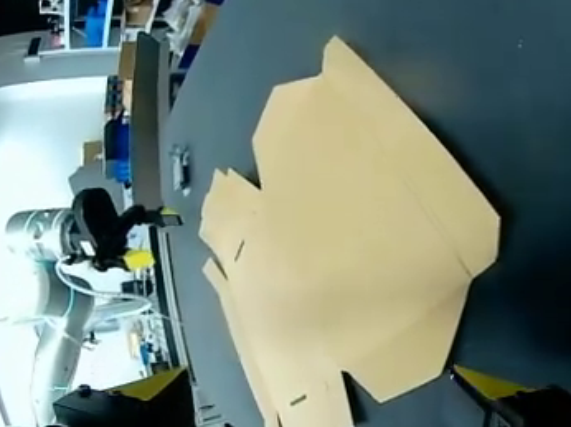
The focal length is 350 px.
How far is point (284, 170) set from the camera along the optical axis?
0.312 m

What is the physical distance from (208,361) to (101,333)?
2.444m

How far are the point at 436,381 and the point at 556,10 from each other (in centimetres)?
20.9

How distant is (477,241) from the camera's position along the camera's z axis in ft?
0.487

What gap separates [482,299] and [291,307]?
20.3 centimetres

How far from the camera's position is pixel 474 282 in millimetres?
153

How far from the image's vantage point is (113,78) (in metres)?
3.124

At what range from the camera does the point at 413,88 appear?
0.601 ft

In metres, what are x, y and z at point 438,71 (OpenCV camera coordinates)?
(0.081, -0.080, 0.167)

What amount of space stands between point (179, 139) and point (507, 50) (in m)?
0.694

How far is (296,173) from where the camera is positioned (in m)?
0.296

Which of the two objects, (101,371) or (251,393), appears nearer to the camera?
(251,393)

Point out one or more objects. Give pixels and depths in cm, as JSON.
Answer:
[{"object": "box", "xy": [352, 254], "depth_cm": 23.7}]

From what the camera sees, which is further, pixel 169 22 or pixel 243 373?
pixel 169 22

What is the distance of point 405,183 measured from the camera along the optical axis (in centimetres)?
19.3

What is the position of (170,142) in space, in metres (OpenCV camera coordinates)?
(-0.284, -0.179, 0.818)

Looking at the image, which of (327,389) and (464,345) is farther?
(327,389)

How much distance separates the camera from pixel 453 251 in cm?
16.4
